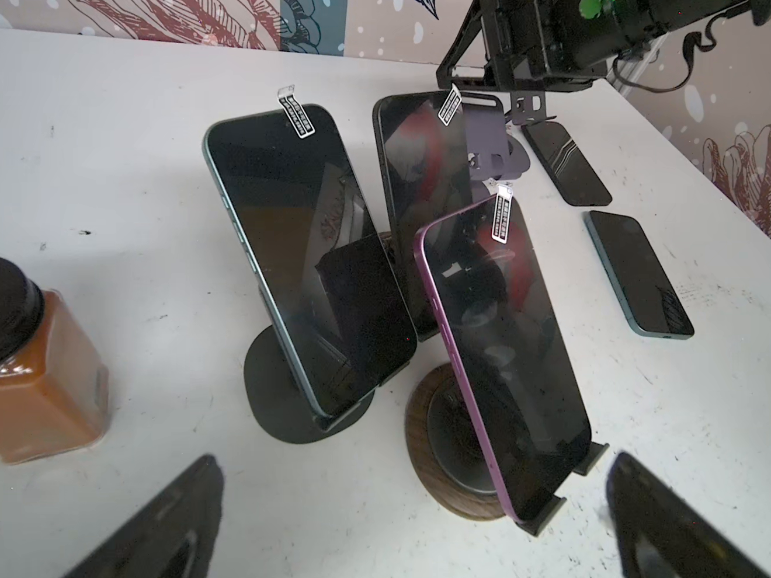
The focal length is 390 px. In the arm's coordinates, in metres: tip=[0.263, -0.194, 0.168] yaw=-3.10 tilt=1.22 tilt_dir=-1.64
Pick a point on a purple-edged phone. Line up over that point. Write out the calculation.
Purple-edged phone: pixel (482, 277)
Spot straight below the gripper: (324, 561)
Error right in the image ≈ 0.049 m
Error up in the image ≈ 0.094 m
Image right, in the arm's axes = (cos(yaw), sin(yaw)) = (cos(-3.10), sin(-3.10)) = (-0.999, -0.042)
Image up, in the arm's axes = (-sin(yaw), cos(yaw)) = (0.042, -0.999)
Move = error right × image right + error up × image up = 0.049 × (-0.999, -0.042) + 0.094 × (0.042, -0.999) = (-0.045, -0.096) m
Target = tip + move = (0.263, -0.194) + (-0.045, -0.096) = (0.218, -0.290) m
Distance to move = √((-0.045)² + (-0.096)²) = 0.106 m
Lined up before moving (within 0.02 m)? 0.106 ≥ 0.02, so no
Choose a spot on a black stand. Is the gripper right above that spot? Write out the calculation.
Black stand: pixel (280, 406)
Spot straight below the gripper: (324, 561)
Error right in the image ≈ -0.038 m
Error up in the image ≈ 0.072 m
Image right, in the arm's axes = (cos(yaw), sin(yaw)) = (cos(-3.10), sin(-3.10)) = (-0.999, -0.042)
Image up, in the arm's axes = (-sin(yaw), cos(yaw)) = (0.042, -0.999)
Move = error right × image right + error up × image up = -0.038 × (-0.999, -0.042) + 0.072 × (0.042, -0.999) = (0.041, -0.070) m
Target = tip + move = (0.263, -0.194) + (0.041, -0.070) = (0.304, -0.264) m
Distance to move = √(0.041² + (-0.070)²) = 0.081 m
Lined up (within 0.02 m)? 0.081 ≥ 0.02, so no
